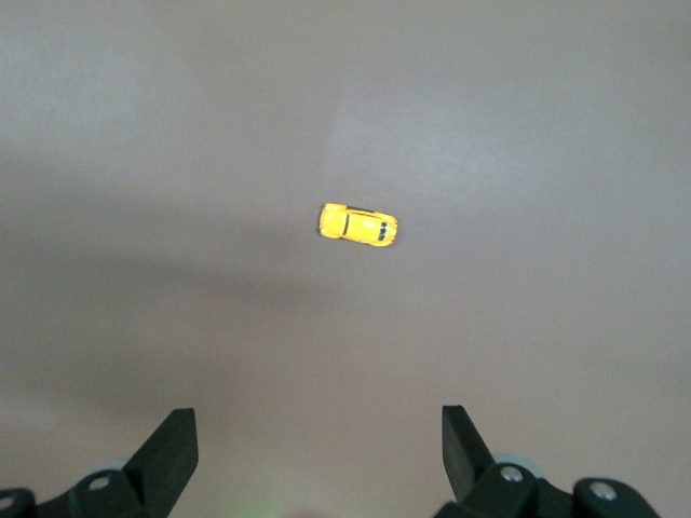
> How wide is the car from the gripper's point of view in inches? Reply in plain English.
Close to 1.6 inches.
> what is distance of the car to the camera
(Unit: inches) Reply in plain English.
The car sits about 21.6 inches away.
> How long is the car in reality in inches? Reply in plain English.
Around 4.2 inches, longest side.
